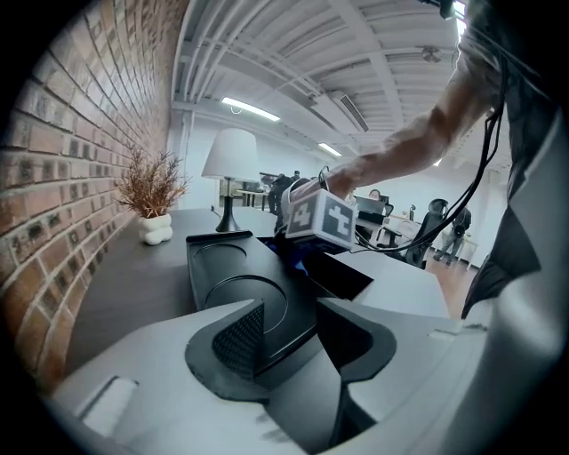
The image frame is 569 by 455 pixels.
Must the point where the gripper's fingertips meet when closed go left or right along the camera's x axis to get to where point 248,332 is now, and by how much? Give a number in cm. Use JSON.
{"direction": "left", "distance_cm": 3.3}

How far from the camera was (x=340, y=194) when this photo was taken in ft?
0.702

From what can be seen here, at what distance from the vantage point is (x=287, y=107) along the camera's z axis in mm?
2222

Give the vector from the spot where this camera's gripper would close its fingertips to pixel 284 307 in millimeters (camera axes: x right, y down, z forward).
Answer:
(-12, 28, 17)

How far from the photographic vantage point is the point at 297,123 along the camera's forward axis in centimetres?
291.2

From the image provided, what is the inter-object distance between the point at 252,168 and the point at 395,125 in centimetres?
377.6

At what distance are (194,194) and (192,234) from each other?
3229 mm

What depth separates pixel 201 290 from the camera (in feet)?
0.413

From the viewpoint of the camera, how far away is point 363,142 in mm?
3440

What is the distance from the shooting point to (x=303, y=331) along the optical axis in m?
0.100

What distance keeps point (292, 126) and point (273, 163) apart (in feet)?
3.821

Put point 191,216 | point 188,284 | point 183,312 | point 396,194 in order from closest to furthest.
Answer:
point 183,312
point 188,284
point 191,216
point 396,194

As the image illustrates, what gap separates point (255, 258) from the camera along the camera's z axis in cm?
20.9

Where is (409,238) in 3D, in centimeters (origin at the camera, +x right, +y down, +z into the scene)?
(141.2, 11.7, 123.9)

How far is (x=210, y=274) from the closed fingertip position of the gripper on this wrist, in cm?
11.6

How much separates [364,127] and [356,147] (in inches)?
52.13

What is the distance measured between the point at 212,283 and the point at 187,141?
3661mm

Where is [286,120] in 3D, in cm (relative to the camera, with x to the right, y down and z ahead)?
(-2.0, -269.3, 280.4)

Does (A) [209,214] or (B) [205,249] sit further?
(A) [209,214]

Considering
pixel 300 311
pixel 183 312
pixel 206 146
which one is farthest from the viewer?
pixel 206 146

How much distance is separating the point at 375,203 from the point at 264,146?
129.84 inches

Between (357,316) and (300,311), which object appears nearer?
(357,316)

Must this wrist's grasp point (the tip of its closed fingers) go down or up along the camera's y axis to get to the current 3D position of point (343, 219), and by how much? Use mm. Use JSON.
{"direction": "up", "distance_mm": 64}

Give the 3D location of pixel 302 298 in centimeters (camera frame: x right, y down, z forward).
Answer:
(1.7, 7.9, 14.2)

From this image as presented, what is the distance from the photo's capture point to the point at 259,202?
3.652m

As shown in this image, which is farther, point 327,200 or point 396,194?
point 396,194

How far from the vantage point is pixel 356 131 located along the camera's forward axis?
2584 millimetres
